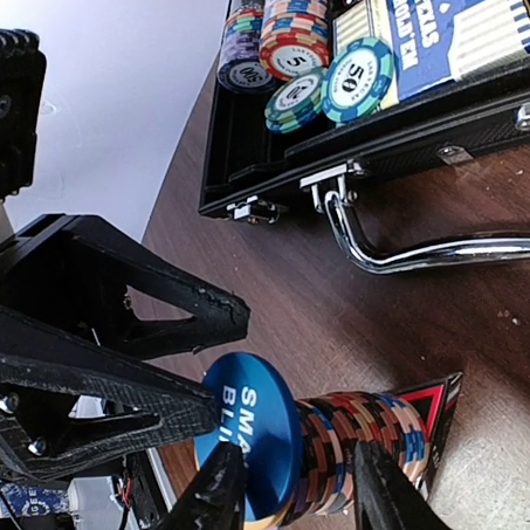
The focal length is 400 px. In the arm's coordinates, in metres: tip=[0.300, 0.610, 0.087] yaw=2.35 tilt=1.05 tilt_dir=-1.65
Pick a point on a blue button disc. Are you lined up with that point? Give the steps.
Blue button disc: pixel (259, 419)
Spot straight below the gripper: (298, 459)
Error right in the picture ≈ -0.005 m
Error up in the picture ≈ 0.011 m
Picture right, in the arm's axes = (cos(yaw), sin(yaw)) = (cos(2.35), sin(2.35)) = (-0.703, 0.711)
Picture up, in the arm's axes = (-sin(yaw), cos(yaw)) = (-0.711, -0.703)
Move = error right × picture right + error up × picture up = -0.005 × (-0.703, 0.711) + 0.011 × (-0.711, -0.703) = (-0.004, -0.011) m
Target = tip + move = (0.300, 0.610) + (-0.004, -0.011) = (0.296, 0.599) m
Length of the move = √((-0.004)² + (-0.011)²) = 0.012 m
Lined up (within 0.02 m)? 0.012 < 0.02, so yes
